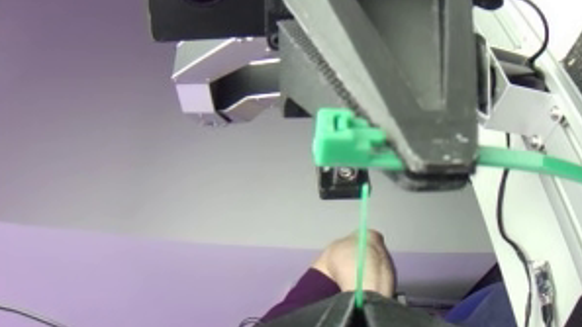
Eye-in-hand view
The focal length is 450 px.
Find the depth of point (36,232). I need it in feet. Approx. 4.3 feet.
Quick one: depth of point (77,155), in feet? Approx. 4.9 feet.
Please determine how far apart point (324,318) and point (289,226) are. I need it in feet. Approx. 4.6 feet.
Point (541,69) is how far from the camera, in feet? Approx. 1.3 feet.
